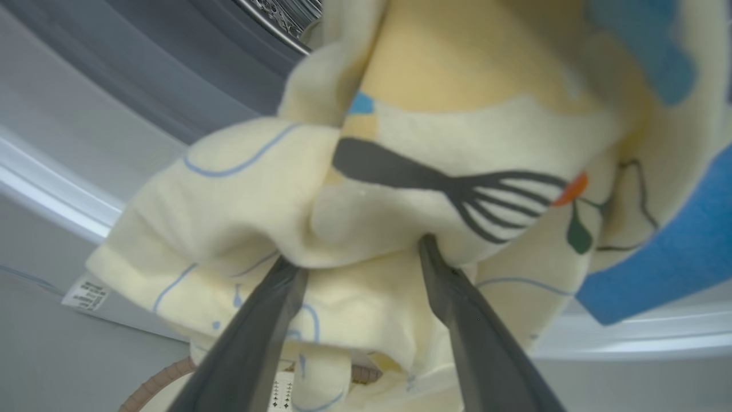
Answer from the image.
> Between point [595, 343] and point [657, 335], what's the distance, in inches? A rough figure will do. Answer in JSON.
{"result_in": 1}
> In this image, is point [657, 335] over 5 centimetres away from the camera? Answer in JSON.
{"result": true}
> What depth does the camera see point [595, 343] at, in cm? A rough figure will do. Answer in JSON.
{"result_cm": 14}
